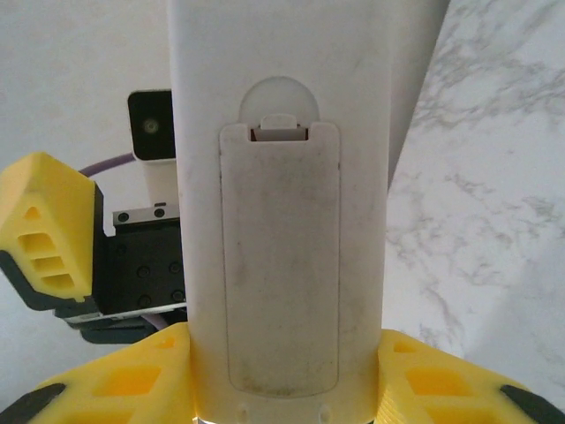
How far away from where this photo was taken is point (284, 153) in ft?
0.234

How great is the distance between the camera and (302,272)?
75mm

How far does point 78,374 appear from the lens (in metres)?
0.066

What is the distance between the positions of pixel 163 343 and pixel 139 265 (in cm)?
10.6

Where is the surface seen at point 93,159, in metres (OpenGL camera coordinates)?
(-0.308, 0.090, -0.561)

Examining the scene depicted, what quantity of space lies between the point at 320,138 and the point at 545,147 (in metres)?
0.440

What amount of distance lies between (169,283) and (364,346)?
122 mm

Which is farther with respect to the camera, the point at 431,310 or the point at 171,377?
the point at 431,310

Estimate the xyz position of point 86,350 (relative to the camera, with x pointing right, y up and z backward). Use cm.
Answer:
(-39.8, -27.5, -70.1)

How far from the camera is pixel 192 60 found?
7.1 centimetres

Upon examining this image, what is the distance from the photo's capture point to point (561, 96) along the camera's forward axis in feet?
1.270

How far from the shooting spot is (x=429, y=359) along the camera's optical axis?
0.072m

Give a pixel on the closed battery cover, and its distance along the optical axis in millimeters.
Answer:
(278, 256), 74 millimeters

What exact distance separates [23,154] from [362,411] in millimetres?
644

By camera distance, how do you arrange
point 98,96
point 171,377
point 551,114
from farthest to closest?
1. point 98,96
2. point 551,114
3. point 171,377

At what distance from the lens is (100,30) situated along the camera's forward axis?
1.728ft

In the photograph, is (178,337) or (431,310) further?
(431,310)

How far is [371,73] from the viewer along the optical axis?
71mm
